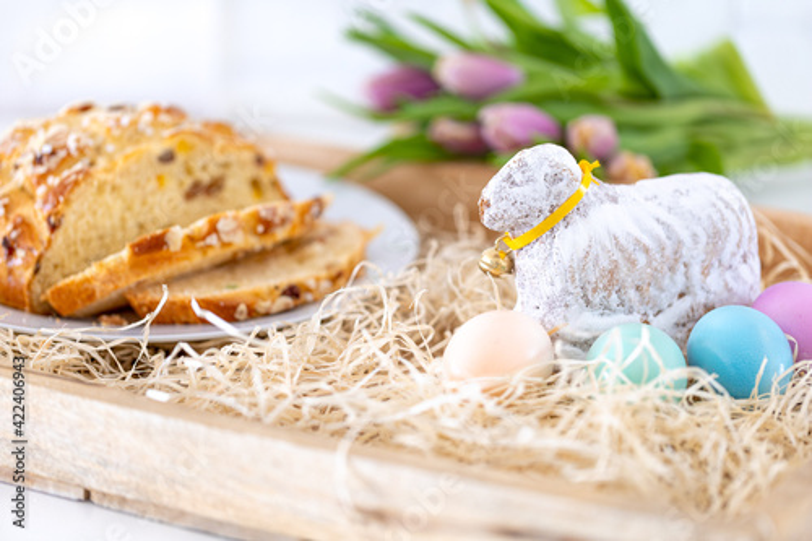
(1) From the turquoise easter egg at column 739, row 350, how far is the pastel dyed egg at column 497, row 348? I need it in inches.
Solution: 4.7 in
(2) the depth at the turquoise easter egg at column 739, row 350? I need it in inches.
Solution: 25.5 in
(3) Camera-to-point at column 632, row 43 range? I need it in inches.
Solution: 38.7 in
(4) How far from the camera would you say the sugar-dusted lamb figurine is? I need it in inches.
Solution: 26.0 in
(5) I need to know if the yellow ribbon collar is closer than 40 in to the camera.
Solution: yes
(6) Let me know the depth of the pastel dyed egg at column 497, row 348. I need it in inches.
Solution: 25.0 in
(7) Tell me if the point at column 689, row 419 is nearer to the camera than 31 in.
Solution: yes
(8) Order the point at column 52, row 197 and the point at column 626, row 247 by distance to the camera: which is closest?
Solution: the point at column 626, row 247
